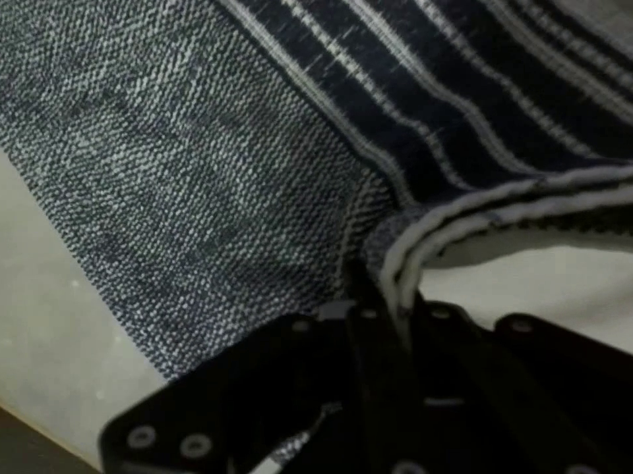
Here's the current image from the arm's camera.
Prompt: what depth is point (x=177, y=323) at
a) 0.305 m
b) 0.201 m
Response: b

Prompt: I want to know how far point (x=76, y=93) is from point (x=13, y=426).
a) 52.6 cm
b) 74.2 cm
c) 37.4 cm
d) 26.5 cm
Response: d

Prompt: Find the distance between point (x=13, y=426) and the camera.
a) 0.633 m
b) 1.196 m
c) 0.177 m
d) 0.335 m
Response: d

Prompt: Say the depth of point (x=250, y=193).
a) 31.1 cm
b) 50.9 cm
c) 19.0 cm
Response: c

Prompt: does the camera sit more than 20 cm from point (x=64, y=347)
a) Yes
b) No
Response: a

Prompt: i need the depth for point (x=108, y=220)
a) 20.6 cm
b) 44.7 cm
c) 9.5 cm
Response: a

